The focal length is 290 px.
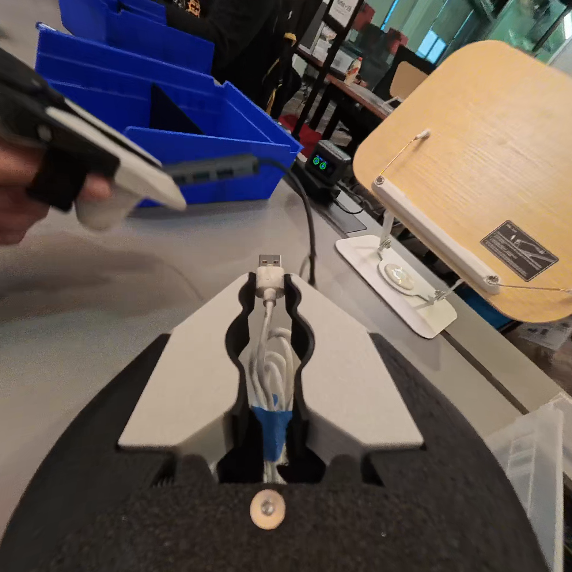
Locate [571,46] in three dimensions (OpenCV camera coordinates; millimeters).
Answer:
(3956, -3293, 4552)

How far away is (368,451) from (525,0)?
681.4 centimetres

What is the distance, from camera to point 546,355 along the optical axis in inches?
90.63

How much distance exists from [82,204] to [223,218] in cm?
25.1

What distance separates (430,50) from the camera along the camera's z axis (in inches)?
210.60

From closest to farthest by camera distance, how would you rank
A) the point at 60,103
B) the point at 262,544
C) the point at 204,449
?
the point at 262,544
the point at 204,449
the point at 60,103

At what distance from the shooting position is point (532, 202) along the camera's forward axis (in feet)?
1.221

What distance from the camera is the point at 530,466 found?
0.247 metres

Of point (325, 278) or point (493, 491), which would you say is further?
point (325, 278)

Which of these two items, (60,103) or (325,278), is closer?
(60,103)

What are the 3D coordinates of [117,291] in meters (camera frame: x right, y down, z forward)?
(-0.161, 0.007, 0.273)

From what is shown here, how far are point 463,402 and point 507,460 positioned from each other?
0.114 meters

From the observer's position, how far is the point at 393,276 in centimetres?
52.5

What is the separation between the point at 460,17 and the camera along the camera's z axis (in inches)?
201.16

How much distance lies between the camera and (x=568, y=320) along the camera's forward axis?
1.821m

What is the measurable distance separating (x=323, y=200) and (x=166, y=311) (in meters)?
0.463

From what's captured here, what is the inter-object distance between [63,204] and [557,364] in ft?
10.042

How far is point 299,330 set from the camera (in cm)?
10.2

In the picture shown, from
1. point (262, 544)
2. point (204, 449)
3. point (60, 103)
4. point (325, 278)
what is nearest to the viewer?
point (262, 544)

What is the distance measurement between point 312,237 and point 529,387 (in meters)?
0.433

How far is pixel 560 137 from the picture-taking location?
374 mm

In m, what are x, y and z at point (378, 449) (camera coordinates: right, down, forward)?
(0.020, 0.035, 0.061)

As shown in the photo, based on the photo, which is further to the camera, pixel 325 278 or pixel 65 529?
pixel 325 278
